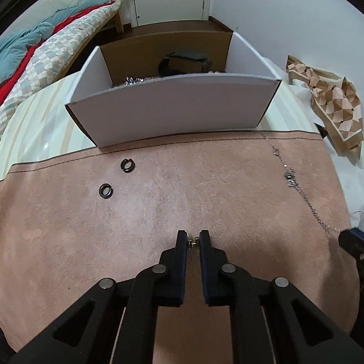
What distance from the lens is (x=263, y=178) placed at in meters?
0.154

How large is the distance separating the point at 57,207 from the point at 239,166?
7.53 inches

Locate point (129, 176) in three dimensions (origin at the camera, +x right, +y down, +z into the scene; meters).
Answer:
(-0.049, -0.005, 0.157)

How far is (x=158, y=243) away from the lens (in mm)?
135

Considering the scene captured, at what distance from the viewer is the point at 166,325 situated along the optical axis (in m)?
0.107

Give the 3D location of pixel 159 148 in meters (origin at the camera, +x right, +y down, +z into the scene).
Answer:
(-0.022, -0.034, 0.167)

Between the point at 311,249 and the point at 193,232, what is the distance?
4.81 inches

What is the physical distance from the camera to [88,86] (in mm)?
135

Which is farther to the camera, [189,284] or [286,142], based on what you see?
[286,142]

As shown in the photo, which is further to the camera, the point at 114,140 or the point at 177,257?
the point at 114,140

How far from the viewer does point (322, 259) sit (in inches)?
4.72

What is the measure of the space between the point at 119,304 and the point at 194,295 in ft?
0.248

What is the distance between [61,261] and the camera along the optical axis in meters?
0.126

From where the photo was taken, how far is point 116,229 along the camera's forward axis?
13.9 centimetres

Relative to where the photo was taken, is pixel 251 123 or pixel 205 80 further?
pixel 251 123

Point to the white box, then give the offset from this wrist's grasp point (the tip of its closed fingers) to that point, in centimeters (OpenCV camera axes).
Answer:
[173, 109], offset (-1.5, -10.3, 0.9)

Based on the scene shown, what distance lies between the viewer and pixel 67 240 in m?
0.134

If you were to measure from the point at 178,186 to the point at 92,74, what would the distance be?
154mm
